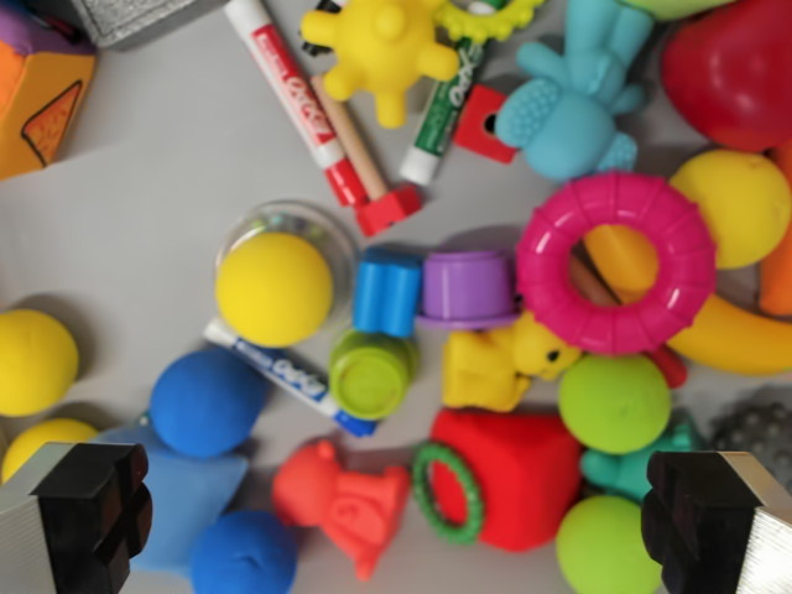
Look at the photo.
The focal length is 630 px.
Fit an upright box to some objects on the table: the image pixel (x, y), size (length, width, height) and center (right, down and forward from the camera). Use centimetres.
purple cup: [470, 290], [5.1, 3.8, 5.3], [3.8, -0.9, 34.8] cm
red rubber animal toy: [360, 512], [7.9, 6.1, 4.9], [-3.4, 12.1, 39.6] cm

